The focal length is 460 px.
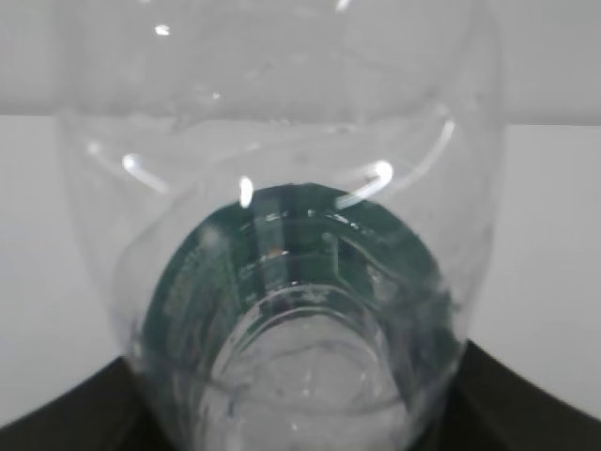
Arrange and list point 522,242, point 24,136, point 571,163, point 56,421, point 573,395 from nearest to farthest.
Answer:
point 56,421 < point 573,395 < point 522,242 < point 571,163 < point 24,136

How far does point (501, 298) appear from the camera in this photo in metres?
0.228

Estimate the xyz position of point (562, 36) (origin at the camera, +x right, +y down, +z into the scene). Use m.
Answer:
(0.197, -0.130, 0.352)

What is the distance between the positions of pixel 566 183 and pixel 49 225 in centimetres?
33.6

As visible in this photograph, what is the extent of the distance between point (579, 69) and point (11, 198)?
43.7 centimetres

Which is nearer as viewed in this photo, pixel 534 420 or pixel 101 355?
pixel 534 420

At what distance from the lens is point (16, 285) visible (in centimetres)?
25.7

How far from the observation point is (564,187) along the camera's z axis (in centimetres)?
30.0

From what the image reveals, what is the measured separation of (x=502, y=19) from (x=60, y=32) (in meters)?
0.363

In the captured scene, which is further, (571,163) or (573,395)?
(571,163)

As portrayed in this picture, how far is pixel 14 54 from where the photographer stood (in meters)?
0.422

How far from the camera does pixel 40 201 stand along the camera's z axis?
1.061ft

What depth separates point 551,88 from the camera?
379 mm

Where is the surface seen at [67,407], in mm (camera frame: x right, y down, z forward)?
(-36, 30, 70)

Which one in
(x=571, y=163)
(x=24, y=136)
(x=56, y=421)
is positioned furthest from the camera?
(x=24, y=136)

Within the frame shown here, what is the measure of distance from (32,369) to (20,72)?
1.084 ft

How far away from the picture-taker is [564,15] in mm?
343

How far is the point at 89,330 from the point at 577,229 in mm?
268

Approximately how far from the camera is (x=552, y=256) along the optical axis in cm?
25.0

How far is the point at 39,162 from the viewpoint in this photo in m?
0.368

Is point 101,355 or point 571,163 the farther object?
point 571,163

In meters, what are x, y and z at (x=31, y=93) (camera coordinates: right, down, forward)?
(-0.260, -0.110, 0.446)

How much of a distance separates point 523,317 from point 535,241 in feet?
0.197
